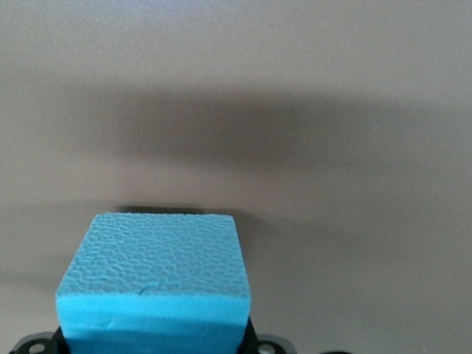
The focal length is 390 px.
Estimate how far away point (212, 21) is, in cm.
15.7
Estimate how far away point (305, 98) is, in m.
0.166
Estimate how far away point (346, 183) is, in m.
0.178
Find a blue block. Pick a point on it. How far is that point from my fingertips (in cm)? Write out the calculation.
Where the fingertips would meet: at (163, 314), depth ≈ 16.4 cm
Blue block: at (154, 296), depth ≈ 11.5 cm
Forward = object depth - fingertip depth = 11.5 - 16.4 = -4.9 cm
Right of the fingertips ≈ 0.0 cm
Down from the fingertips ≈ -2.3 cm
Total distance = sqrt(forward^2 + right^2 + down^2) = sqrt((-4.9)^2 + 0.0^2 + (-2.3)^2) = 5.4 cm
